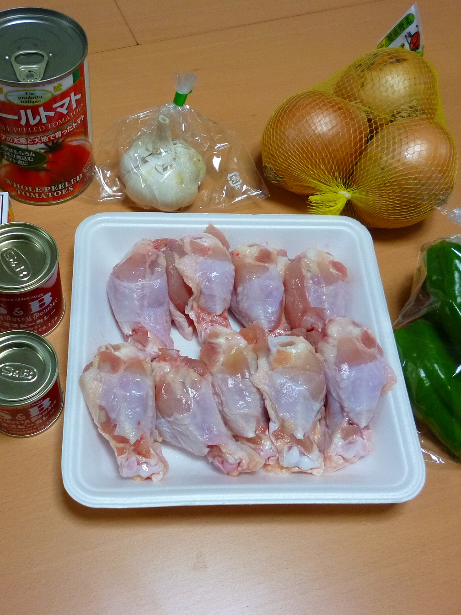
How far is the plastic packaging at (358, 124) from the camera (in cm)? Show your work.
Edge pixels: (262, 148), (457, 149)
Real span ≈ 15.0 cm
Apparent span = √((457 − 262)² + (149 − 148)²) = 195 px
Focal length ≈ 660 px
Distance from the camera = focal length × real span ÷ apparent span = 660 × 15.0 ÷ 195 = 50.8 cm
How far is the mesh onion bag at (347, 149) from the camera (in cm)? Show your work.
Edge pixels: (260, 145), (455, 145)
Real span ≈ 14.8 cm
Apparent span = 455 − 260 = 195 px
Distance from the camera = focal length × real span ÷ apparent span = 660 × 14.8 ÷ 195 = 50.1 cm
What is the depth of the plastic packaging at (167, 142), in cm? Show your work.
Edge pixels: (87, 191), (267, 191)
Real span ≈ 13.0 cm
Apparent span = 267 − 87 = 180 px
Distance from the camera = focal length × real span ÷ apparent span = 660 × 13.0 ÷ 180 = 47.7 cm
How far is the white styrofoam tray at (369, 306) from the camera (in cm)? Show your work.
Edge pixels: (63, 415), (413, 415)
Real span ≈ 22.3 cm
Apparent span = 413 − 63 = 350 px
Distance from the camera = focal length × real span ÷ apparent span = 660 × 22.3 ÷ 350 = 42.1 cm
